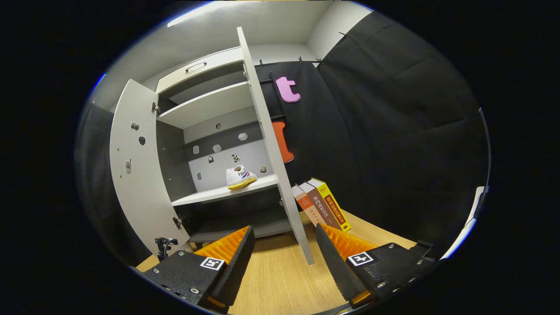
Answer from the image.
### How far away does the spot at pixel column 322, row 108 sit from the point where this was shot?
around 95.2 cm

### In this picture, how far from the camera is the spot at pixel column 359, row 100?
around 76.3 cm

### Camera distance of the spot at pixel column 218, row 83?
around 62.4 cm

